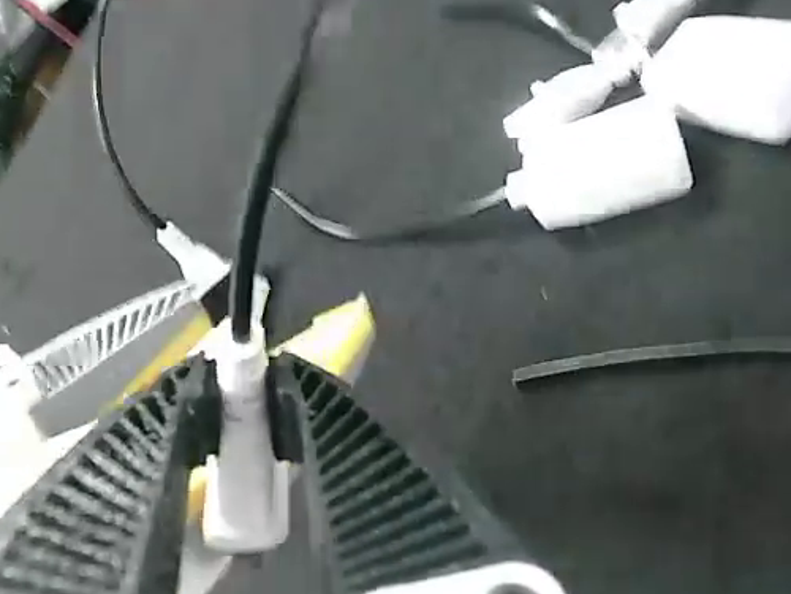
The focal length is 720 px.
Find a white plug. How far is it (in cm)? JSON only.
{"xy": [246, 515], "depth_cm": 12.9}
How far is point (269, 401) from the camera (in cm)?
12.7
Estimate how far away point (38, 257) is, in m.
0.534
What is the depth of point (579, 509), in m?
0.205
